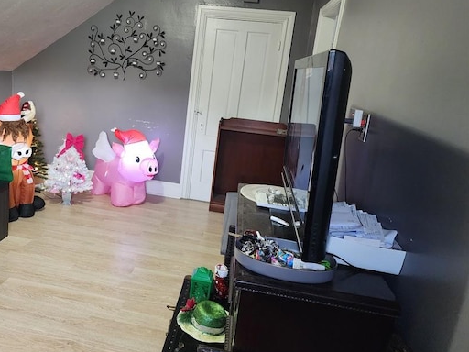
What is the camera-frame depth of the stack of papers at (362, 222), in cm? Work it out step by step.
Opposite edges: (330, 217), (397, 233)
Actual size across the view ≈ 22.4 cm
Size in pixels = √((397 - 330)² + (233 - 217)²) = 69 px
Focal length ≈ 390 px
Distance = focal length · actual size / size in pixels = 390 · 22.4 / 69 = 126.6 cm
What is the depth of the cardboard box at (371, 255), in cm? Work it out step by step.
Opposite edges: (326, 247), (403, 264)
Actual size across the view ≈ 25.0 cm
Size in pixels = √((403 - 326)² + (264 - 247)²) = 79 px
Distance = focal length · actual size / size in pixels = 390 · 25.0 / 79 = 123.4 cm
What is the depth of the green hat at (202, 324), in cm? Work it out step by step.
Opposite edges: (176, 319), (227, 319)
Actual size across the view ≈ 20.8 cm
Size in pixels = 227 - 176 = 51 px
Distance = focal length · actual size / size in pixels = 390 · 20.8 / 51 = 159.1 cm
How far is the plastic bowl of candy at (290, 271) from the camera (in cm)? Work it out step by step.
Opposite edges: (234, 250), (336, 269)
Actual size across the view ≈ 31.0 cm
Size in pixels = √((336 - 234)² + (269 - 250)²) = 104 px
Distance = focal length · actual size / size in pixels = 390 · 31.0 / 104 = 116.2 cm
